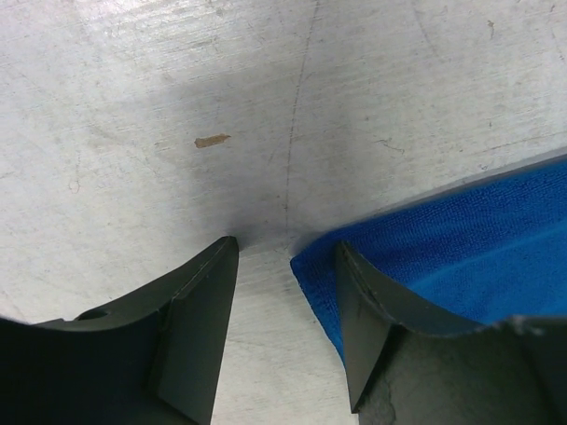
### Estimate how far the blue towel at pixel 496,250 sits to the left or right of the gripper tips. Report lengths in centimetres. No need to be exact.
9 cm right

